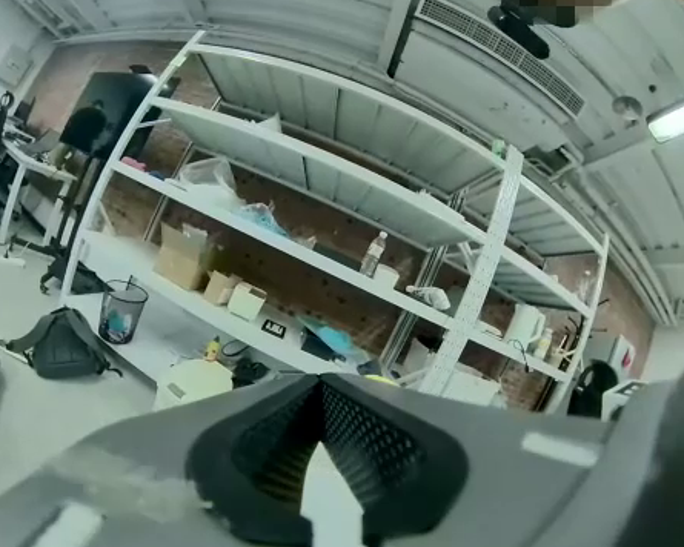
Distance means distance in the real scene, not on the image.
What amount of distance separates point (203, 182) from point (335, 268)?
0.764 metres

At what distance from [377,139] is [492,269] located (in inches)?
37.98

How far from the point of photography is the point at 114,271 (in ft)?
4.313

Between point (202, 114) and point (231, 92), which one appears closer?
point (202, 114)

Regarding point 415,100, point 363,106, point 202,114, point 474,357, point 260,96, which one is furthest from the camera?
point 474,357

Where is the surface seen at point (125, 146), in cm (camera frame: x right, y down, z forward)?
(-112.3, -66.2, 79.7)

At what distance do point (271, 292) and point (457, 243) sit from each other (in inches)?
46.23

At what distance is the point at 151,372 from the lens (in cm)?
81.7

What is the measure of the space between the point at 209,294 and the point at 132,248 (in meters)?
0.640

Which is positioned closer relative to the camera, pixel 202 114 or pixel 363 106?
pixel 202 114

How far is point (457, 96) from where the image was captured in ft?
4.394

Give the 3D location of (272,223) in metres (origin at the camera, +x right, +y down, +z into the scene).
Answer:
(-0.293, -0.213, 0.942)

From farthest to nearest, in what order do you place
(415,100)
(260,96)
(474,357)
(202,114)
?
1. (474,357)
2. (415,100)
3. (260,96)
4. (202,114)

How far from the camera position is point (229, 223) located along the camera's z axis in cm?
86.6

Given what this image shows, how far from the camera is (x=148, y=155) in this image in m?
1.348

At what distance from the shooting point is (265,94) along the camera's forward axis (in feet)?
3.820

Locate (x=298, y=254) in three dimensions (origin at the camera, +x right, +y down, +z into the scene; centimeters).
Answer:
(-16.9, -7.5, 89.9)

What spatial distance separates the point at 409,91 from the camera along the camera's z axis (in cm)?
142.1

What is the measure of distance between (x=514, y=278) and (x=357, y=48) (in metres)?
2.146

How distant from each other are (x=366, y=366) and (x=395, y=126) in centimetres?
122.7

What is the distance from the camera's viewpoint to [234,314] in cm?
96.4

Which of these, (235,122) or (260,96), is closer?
(235,122)

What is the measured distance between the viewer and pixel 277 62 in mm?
855
